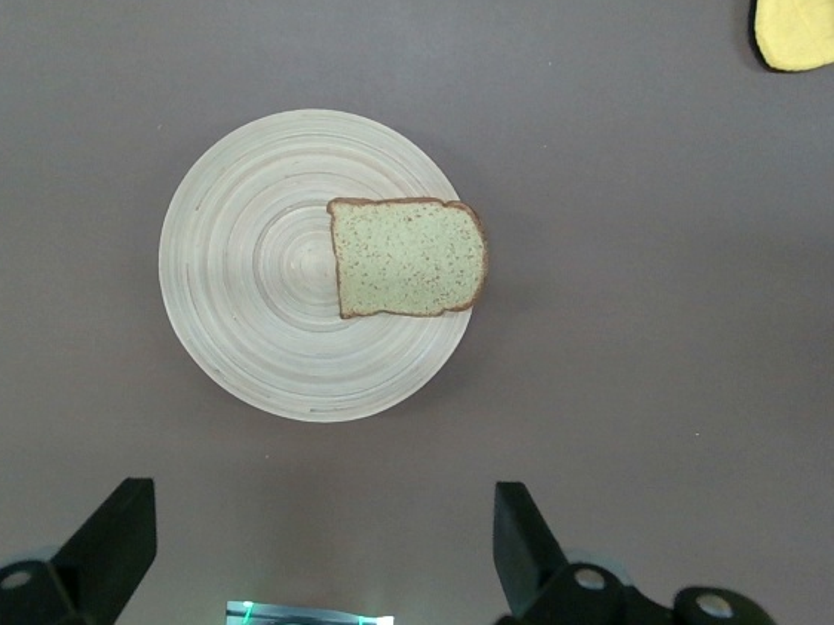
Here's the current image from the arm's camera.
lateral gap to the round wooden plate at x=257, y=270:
Left: 9 cm.
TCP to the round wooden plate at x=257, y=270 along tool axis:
41 cm.
